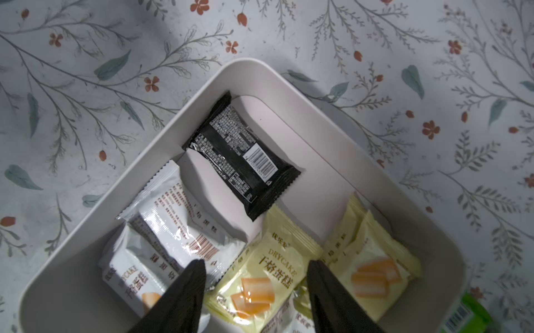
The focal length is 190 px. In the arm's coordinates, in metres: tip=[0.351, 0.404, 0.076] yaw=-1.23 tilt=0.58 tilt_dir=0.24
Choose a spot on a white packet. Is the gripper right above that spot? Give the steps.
White packet: pixel (188, 231)
Where the gripper would land: (255, 241)
Error right in the picture ≈ -0.048 m
Error up in the picture ≈ 0.009 m
Picture right, in the arm's axes = (cos(yaw), sin(yaw)) = (cos(-1.23), sin(-1.23)) = (0.334, -0.942)
Picture up, in the arm's axes = (-sin(yaw), cos(yaw)) = (0.942, 0.334)
Move = error right × picture right + error up × picture up = -0.048 × (0.334, -0.942) + 0.009 × (0.942, 0.334) = (-0.008, 0.048) m
Target = tip + move = (0.351, 0.404) + (-0.008, 0.048) = (0.343, 0.452) m
Length of the move = √((-0.008)² + 0.048²) = 0.049 m
Lined up (within 0.02 m)? 0.049 ≥ 0.02, so no
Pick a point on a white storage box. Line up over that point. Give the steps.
White storage box: pixel (67, 302)
Where the gripper would land: (255, 241)
Error right in the picture ≈ -0.112 m
Error up in the picture ≈ -0.026 m
Picture right, in the arm's axes = (cos(yaw), sin(yaw)) = (cos(-1.23), sin(-1.23)) = (0.334, -0.942)
Picture up, in the arm's axes = (-sin(yaw), cos(yaw)) = (0.942, 0.334)
Move = error right × picture right + error up × picture up = -0.112 × (0.334, -0.942) + (-0.026) × (0.942, 0.334) = (-0.062, 0.097) m
Target = tip + move = (0.351, 0.404) + (-0.062, 0.097) = (0.289, 0.501) m
Length of the move = √((-0.062)² + 0.097²) = 0.115 m
Lined up before moving (within 0.02 m)? 0.115 ≥ 0.02, so no
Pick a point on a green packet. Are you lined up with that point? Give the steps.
Green packet: pixel (470, 319)
Where the gripper would land: (255, 241)
Error right in the picture ≈ 0.173 m
Error up in the picture ≈ -0.058 m
Picture right, in the arm's axes = (cos(yaw), sin(yaw)) = (cos(-1.23), sin(-1.23)) = (0.334, -0.942)
Picture up, in the arm's axes = (-sin(yaw), cos(yaw)) = (0.942, 0.334)
Move = error right × picture right + error up × picture up = 0.173 × (0.334, -0.942) + (-0.058) × (0.942, 0.334) = (0.003, -0.182) m
Target = tip + move = (0.351, 0.404) + (0.003, -0.182) = (0.354, 0.222) m
Length of the move = √(0.003² + (-0.182)²) = 0.182 m
Lined up (within 0.02 m)? 0.182 ≥ 0.02, so no
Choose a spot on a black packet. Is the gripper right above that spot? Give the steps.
Black packet: pixel (254, 172)
Where the gripper would land: (255, 241)
Error right in the picture ≈ -0.001 m
Error up in the picture ≈ 0.049 m
Picture right, in the arm's axes = (cos(yaw), sin(yaw)) = (cos(-1.23), sin(-1.23)) = (0.334, -0.942)
Picture up, in the arm's axes = (-sin(yaw), cos(yaw)) = (0.942, 0.334)
Move = error right × picture right + error up × picture up = -0.001 × (0.334, -0.942) + 0.049 × (0.942, 0.334) = (0.046, 0.017) m
Target = tip + move = (0.351, 0.404) + (0.046, 0.017) = (0.397, 0.421) m
Length of the move = √(0.046² + 0.017²) = 0.049 m
Lined up (within 0.02 m)? 0.049 ≥ 0.02, so no
